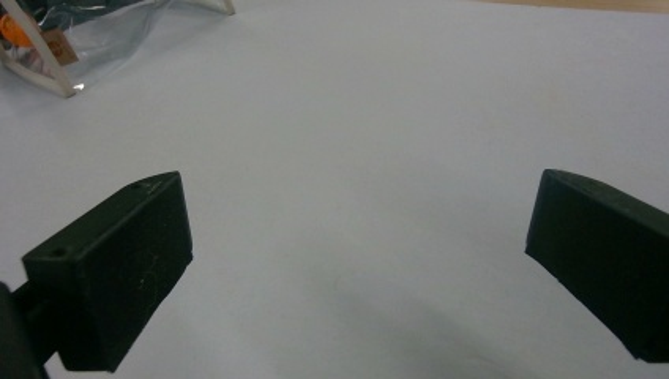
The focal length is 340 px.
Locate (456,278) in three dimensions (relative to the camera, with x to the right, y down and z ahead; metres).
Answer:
(0.052, 0.038, 0.144)

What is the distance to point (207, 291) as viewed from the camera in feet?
0.522

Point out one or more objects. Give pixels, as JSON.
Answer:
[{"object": "bag", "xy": [71, 40]}]

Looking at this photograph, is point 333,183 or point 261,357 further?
point 333,183

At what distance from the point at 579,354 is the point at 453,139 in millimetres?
126

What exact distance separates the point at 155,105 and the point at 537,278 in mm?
312

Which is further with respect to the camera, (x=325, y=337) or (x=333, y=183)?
(x=333, y=183)

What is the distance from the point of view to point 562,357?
0.117 m

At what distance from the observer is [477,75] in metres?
0.253

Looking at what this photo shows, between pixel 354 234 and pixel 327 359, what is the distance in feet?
0.194

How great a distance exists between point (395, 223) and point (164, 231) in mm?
115

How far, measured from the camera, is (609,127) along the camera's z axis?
0.192 metres

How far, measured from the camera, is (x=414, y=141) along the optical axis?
212mm

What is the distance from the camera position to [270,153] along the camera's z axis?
22.6cm

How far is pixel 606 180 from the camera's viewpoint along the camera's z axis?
0.546ft

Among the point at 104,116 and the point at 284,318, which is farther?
the point at 104,116

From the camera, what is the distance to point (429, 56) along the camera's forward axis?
28.7 centimetres

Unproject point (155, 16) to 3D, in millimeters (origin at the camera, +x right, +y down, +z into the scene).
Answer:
(-267, -259, 510)
